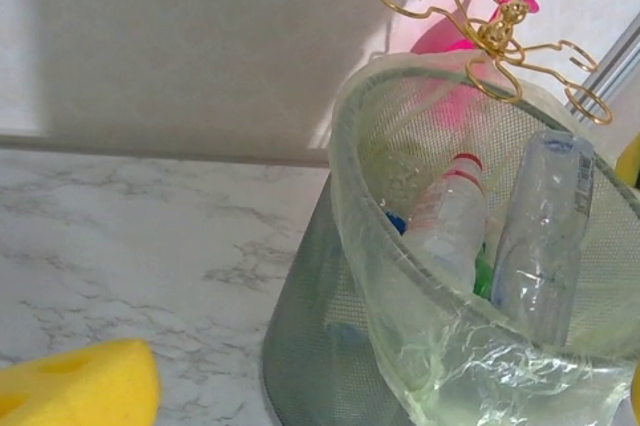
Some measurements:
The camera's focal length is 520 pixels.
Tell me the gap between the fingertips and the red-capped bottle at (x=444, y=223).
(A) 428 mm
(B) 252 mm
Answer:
B
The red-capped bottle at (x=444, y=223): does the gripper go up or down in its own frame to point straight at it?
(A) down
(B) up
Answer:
A
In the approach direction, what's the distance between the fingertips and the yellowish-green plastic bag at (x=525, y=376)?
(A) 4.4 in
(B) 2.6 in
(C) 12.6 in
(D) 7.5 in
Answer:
A
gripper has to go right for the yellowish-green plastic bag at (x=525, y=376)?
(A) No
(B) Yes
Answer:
B
